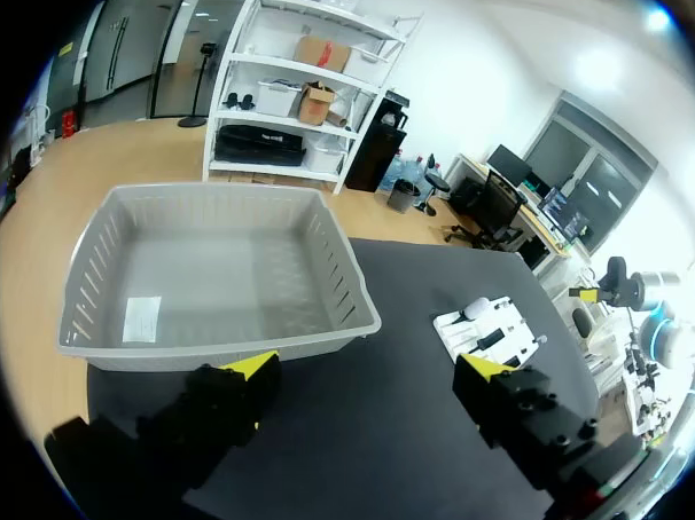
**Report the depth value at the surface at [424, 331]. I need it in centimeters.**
approx. 34.4 cm

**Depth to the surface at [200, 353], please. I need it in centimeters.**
approx. 15.7 cm

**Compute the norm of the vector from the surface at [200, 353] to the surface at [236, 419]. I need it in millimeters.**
approx. 127 mm

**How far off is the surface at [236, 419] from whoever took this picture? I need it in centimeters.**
approx. 6.2 cm

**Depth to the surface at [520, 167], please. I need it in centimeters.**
approx. 220.4 cm

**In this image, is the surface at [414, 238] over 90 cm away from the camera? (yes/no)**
yes

